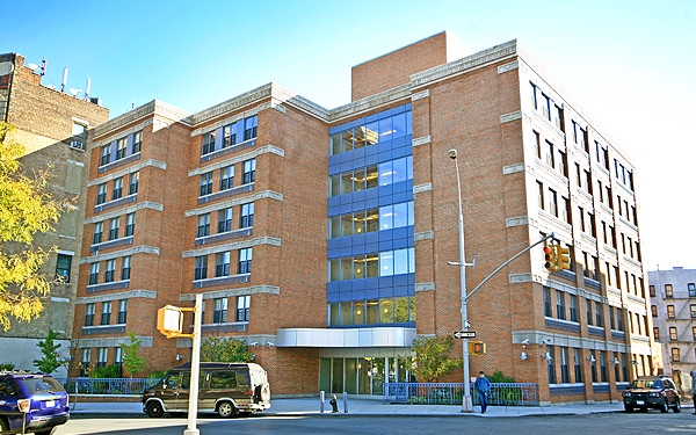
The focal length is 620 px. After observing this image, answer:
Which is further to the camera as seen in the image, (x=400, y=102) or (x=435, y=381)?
(x=400, y=102)

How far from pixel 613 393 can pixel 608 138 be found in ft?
69.2

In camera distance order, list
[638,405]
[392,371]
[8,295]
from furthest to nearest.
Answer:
[392,371] > [638,405] > [8,295]

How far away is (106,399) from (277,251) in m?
14.0

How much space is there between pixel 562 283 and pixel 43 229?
93.6 feet

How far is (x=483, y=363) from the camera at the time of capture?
34.8 metres

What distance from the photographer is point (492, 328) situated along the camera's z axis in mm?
34844

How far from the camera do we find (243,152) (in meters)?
44.9

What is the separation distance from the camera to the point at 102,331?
1816 inches

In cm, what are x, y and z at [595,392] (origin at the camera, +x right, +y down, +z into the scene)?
(1605, 1135, 4016)

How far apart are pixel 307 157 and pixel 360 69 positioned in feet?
38.7

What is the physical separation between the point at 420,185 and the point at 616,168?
2285 cm

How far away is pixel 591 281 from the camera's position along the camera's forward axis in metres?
42.7

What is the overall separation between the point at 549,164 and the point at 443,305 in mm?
11464

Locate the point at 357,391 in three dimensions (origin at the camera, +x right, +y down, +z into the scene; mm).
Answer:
(655, 11564, 41188)

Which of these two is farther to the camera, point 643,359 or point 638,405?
point 643,359

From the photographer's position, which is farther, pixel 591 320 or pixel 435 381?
pixel 591 320

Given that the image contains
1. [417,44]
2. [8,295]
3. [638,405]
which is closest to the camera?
[8,295]

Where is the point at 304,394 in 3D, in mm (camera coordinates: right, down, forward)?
(-2852, 11634, 40625)

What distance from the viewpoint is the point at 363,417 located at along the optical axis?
2636 centimetres

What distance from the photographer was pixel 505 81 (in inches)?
1476

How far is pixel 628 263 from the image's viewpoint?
5106cm

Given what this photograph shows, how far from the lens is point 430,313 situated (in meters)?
37.5
